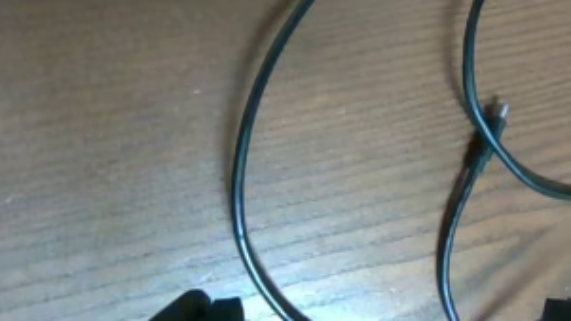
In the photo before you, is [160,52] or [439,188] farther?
[439,188]

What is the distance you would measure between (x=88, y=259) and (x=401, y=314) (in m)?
0.13

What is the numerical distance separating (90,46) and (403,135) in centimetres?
12.9

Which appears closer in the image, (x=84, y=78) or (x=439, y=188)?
(x=84, y=78)

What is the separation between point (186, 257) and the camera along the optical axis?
9.93 inches

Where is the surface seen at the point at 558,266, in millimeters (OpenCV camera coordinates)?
(130, 51, 280)

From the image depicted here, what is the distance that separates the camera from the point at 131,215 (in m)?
0.25

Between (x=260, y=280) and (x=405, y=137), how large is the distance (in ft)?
0.28

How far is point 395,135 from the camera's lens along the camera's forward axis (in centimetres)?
26.5

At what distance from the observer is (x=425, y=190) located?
268 mm

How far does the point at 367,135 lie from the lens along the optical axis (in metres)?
0.26

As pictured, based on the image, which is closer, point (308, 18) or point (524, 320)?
point (308, 18)

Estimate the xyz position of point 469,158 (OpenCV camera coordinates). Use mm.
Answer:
(83, -1, 271)

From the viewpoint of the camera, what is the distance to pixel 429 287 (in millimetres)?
270

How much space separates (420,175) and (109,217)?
12.6cm

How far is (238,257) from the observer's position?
0.26m

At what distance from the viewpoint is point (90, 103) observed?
0.24m

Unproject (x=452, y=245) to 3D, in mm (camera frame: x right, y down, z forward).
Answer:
(75, 38, 270)

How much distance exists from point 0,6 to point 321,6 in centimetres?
11.9

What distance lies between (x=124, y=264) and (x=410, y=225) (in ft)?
0.38

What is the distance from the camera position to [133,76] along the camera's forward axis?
0.25 metres
